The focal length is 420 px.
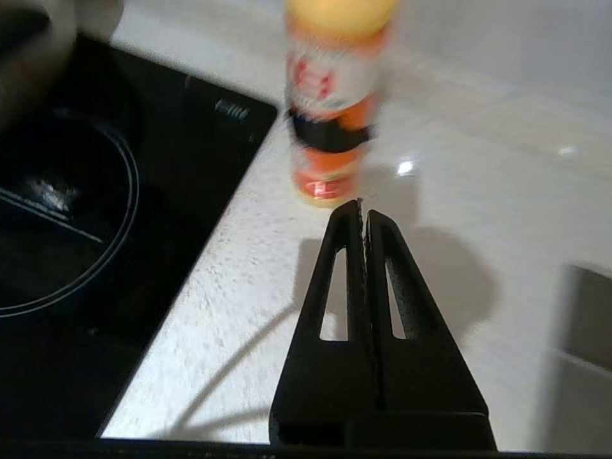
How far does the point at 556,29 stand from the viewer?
308 mm

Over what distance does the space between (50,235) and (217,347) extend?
0.163 m

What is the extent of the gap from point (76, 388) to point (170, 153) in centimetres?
19.7

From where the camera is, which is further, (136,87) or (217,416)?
(136,87)

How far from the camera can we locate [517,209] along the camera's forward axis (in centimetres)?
35.3

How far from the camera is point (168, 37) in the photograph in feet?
1.366

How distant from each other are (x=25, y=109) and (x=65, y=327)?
0.207 m

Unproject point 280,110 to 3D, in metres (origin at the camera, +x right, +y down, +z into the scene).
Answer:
(-0.024, -0.110, 0.384)

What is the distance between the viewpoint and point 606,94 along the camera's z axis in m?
0.334

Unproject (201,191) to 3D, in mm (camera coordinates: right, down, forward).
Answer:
(-88, -32, 350)

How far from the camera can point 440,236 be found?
0.342 meters

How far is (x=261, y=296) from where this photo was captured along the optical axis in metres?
0.319

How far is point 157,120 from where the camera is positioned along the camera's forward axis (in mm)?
378

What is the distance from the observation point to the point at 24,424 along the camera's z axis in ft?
0.934

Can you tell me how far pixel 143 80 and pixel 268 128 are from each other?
130 mm

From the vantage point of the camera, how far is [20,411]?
0.287 m

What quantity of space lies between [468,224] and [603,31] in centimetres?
16.9

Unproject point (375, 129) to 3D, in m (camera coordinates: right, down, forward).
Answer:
(0.064, -0.092, 0.380)

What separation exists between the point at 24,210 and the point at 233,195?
168mm
